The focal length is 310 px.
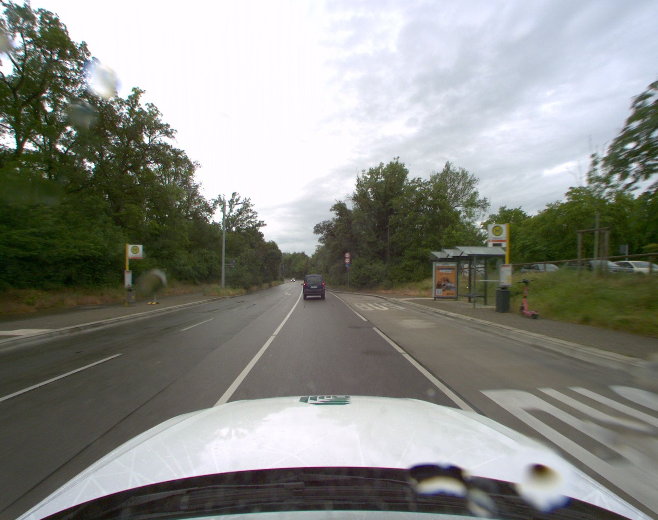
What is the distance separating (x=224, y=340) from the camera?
756 cm

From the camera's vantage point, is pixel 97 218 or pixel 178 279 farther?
pixel 178 279

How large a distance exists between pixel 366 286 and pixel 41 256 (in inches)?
1015

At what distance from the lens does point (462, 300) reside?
57.6 ft

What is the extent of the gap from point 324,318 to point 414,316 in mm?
3459

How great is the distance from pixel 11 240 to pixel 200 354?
13090 millimetres

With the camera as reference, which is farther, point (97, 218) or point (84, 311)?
point (97, 218)

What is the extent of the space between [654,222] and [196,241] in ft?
161

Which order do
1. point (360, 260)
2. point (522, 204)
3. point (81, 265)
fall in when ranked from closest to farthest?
point (81, 265) < point (360, 260) < point (522, 204)

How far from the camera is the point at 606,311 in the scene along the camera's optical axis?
27.0 feet

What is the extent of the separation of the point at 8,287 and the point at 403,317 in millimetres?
18284

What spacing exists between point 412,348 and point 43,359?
7451mm

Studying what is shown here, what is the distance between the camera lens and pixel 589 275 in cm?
1086

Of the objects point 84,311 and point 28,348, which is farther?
point 84,311

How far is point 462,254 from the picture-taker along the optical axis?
49.5ft

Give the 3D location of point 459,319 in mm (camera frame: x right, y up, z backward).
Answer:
(4436, -2022, -10603)

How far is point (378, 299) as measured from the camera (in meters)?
21.1

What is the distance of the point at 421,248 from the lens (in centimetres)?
2895

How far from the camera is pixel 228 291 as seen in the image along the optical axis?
27.1 m

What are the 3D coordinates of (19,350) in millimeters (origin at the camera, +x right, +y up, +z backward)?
(-7195, -2078, -6920)

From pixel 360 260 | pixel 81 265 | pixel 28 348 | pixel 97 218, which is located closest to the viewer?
pixel 28 348

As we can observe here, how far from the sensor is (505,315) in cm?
1073

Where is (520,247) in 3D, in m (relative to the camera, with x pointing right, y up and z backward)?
(26.68, 1.57, -44.28)
